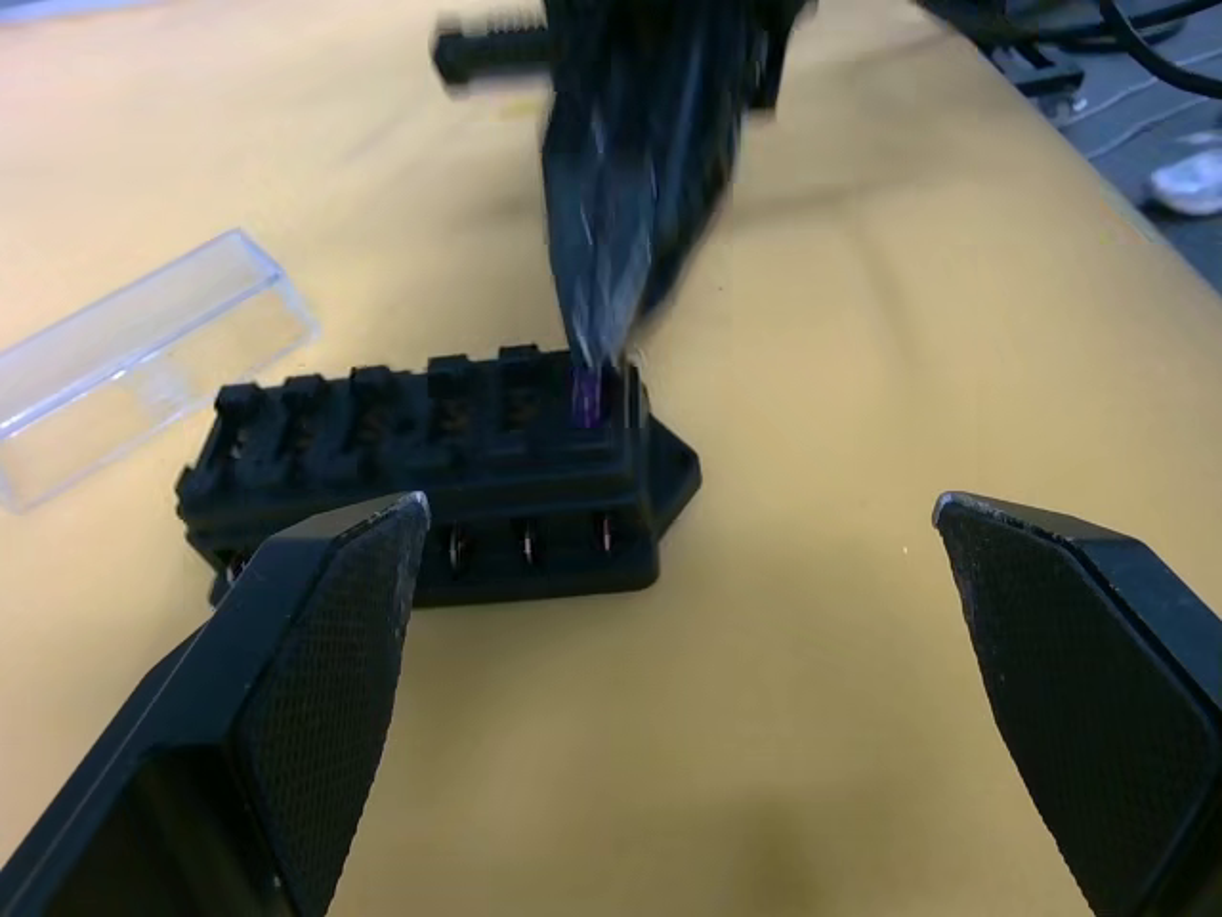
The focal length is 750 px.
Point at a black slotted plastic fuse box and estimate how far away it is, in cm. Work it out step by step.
Location: (548, 507)
Opposite edges: (177, 504), (695, 457)
Apparent size = sqrt((695 - 177)^2 + (504 - 457)^2) = 520 px
Real size ≈ 10.7 cm
Distance = focal length * real size / apparent size = 750 * 10.7 / 520 = 15.4 cm
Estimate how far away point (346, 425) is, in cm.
15.4
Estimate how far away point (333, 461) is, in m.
0.148
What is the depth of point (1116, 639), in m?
0.066
